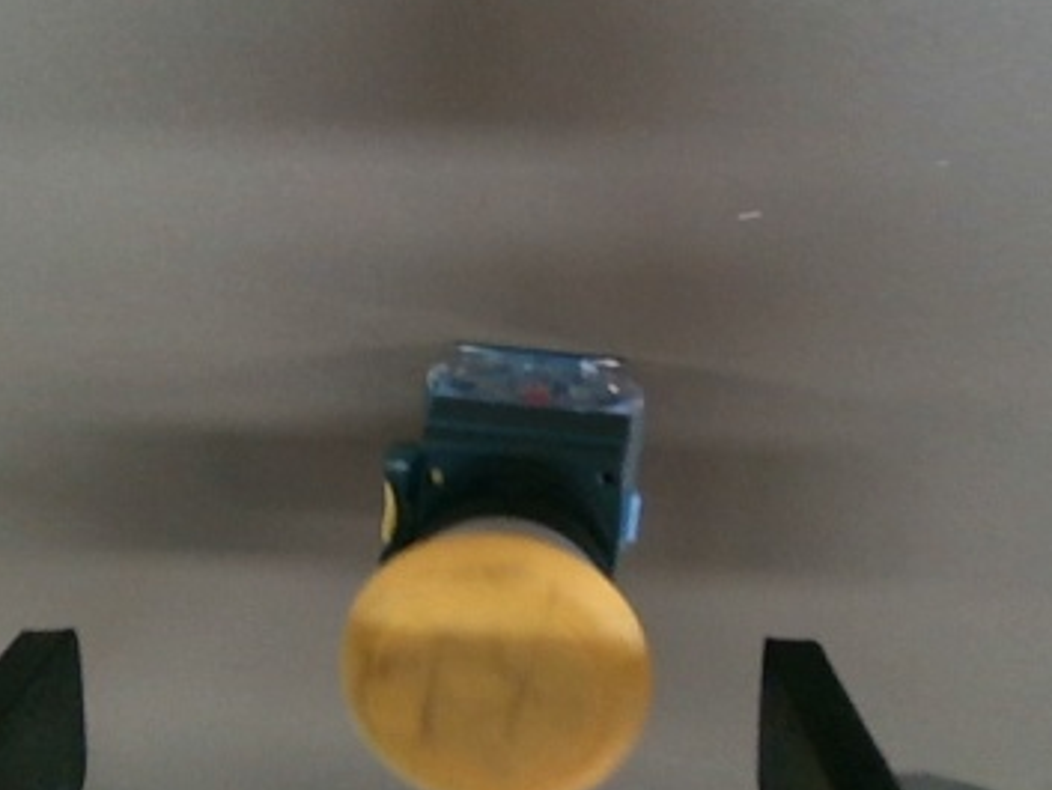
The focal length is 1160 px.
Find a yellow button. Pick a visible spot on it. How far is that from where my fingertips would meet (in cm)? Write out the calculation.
Where the fingertips would meet: at (432, 669), depth ≈ 16.4 cm
Yellow button: at (496, 669), depth ≈ 13.8 cm
Forward = object depth − fingertip depth = 13.8 − 16.4 = -2.6 cm
Right of the fingertips ≈ 0.9 cm
Down from the fingertips ≈ -0.9 cm
Total distance = √(forward² + right² + down²) = √((-2.6)² + 0.9² + (-0.9)²) = 2.9 cm
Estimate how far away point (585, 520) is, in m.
0.166
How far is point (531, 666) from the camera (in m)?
0.138
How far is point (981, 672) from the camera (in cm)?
22.1
